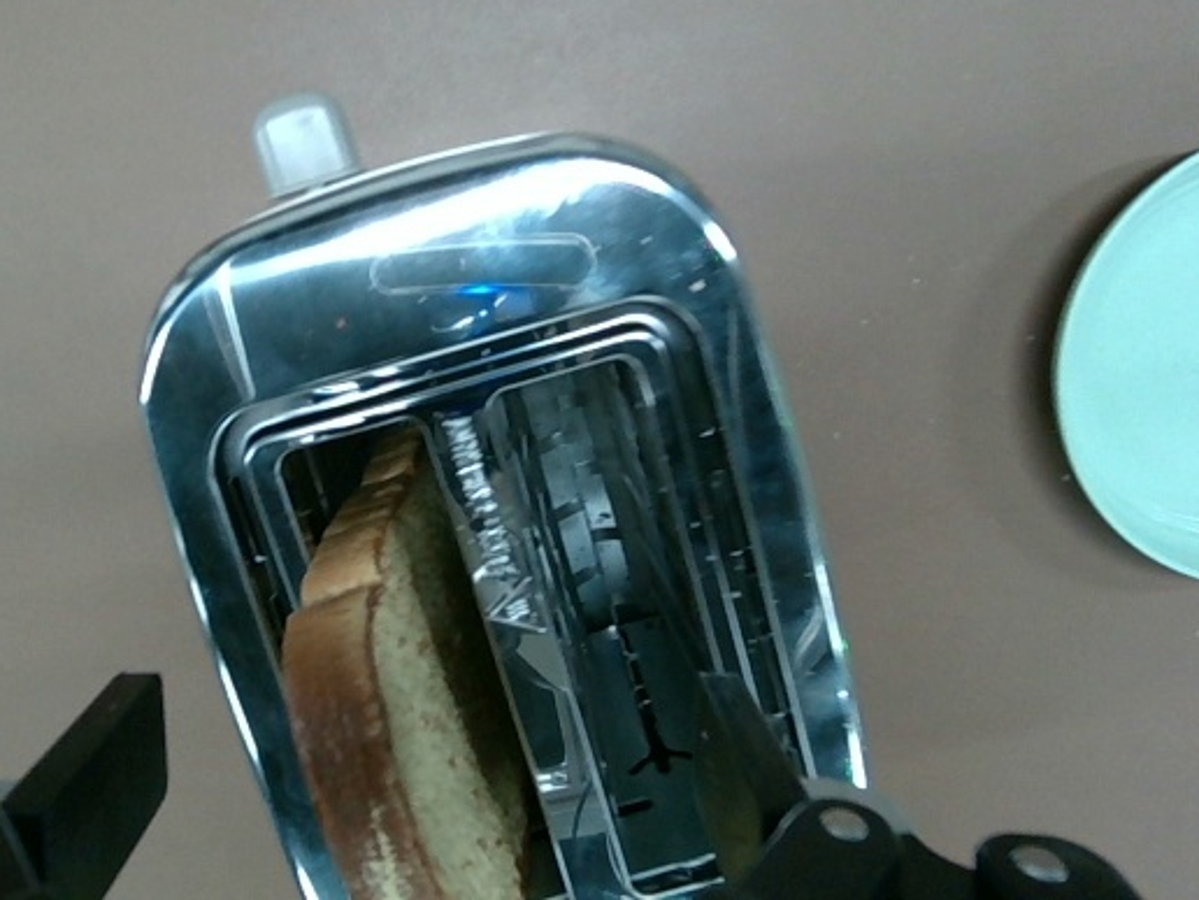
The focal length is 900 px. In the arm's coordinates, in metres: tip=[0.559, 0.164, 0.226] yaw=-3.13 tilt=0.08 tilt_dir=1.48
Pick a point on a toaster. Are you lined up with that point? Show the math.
Toaster: pixel (530, 301)
Spot straight below the gripper: (456, 507)
Offset right in the image ≈ 0.021 m
Offset up in the image ≈ 0.066 m
Image right, in the arm's axes = (cos(yaw), sin(yaw)) = (cos(-3.13), sin(-3.13)) = (-1.000, -0.012)
Image up, in the arm's axes = (-sin(yaw), cos(yaw)) = (0.012, -1.000)
Move = offset right · image right + offset up · image up = 0.021 · (-1.000, -0.012) + 0.066 · (0.012, -1.000) = (-0.020, -0.066) m
Target = tip + move = (0.559, 0.164) + (-0.020, -0.066) = (0.539, 0.098) m
Length of the move = √((-0.020)² + (-0.066)²) = 0.069 m
Lined up (within 0.02 m)? 0.069 ≥ 0.02, so no
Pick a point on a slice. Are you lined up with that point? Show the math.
Slice: pixel (412, 754)
Spot straight below the gripper: (456, 507)
Offset right in the image ≈ -0.005 m
Offset up in the image ≈ -0.026 m
Image right, in the arm's axes = (cos(yaw), sin(yaw)) = (cos(-3.13), sin(-3.13)) = (-1.000, -0.012)
Image up, in the arm's axes = (-sin(yaw), cos(yaw)) = (0.012, -1.000)
Move = offset right · image right + offset up · image up = -0.005 · (-1.000, -0.012) + (-0.026) · (0.012, -1.000) = (0.005, 0.026) m
Target = tip + move = (0.559, 0.164) + (0.005, 0.026) = (0.564, 0.190) m
Length of the move = √(0.005² + 0.026²) = 0.026 m
Lined up (within 0.02 m)? 0.026 ≥ 0.02, so no
